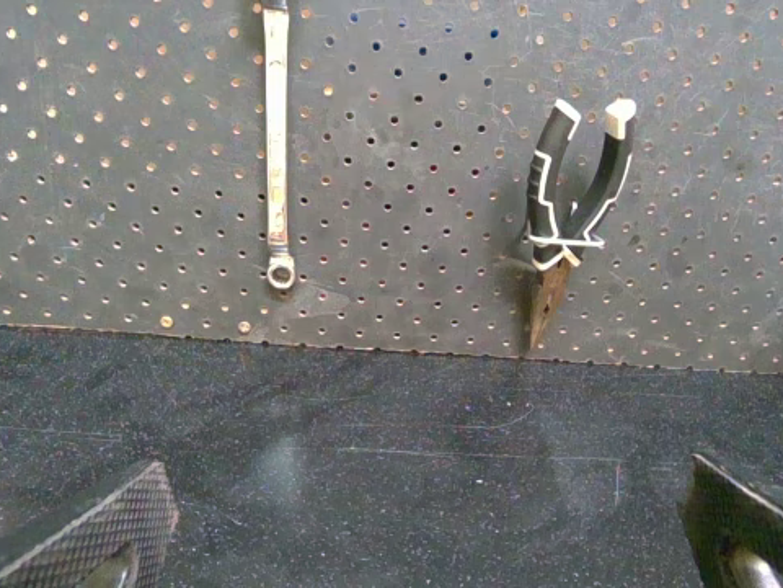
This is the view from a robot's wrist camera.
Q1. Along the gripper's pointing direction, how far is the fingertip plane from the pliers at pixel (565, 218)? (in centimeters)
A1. 26cm.

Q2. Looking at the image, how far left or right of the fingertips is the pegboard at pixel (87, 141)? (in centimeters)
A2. About 21cm left, I think.

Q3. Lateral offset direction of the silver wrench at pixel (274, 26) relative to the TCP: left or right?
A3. Left, I think.

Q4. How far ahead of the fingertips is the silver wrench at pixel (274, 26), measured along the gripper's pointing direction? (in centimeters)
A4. Still 24cm.

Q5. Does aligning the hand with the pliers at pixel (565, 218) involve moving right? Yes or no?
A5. Yes.

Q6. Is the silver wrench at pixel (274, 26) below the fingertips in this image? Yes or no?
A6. No.

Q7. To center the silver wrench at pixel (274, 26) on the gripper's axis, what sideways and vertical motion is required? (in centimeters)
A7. Move 9cm left and 8cm up.

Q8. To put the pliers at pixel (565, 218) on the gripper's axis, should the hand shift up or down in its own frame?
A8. Move down.

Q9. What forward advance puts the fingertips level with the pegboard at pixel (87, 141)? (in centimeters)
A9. Still 23cm.

